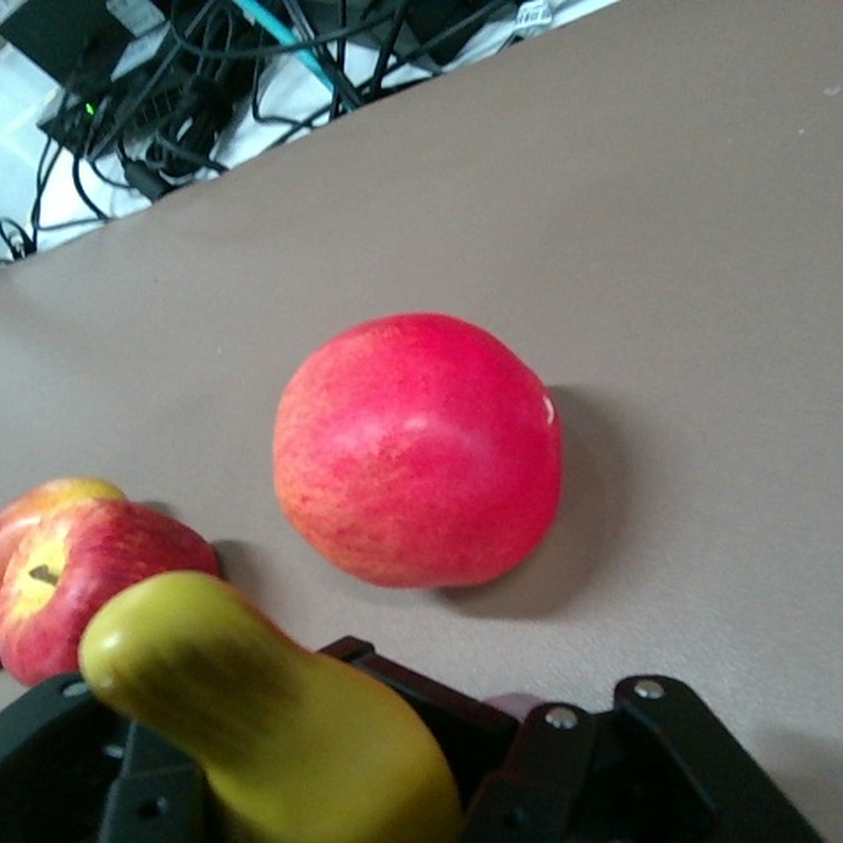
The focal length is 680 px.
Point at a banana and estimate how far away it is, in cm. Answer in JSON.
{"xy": [225, 675], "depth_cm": 8.2}
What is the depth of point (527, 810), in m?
0.09
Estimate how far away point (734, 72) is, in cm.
22.6
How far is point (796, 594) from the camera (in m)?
0.15
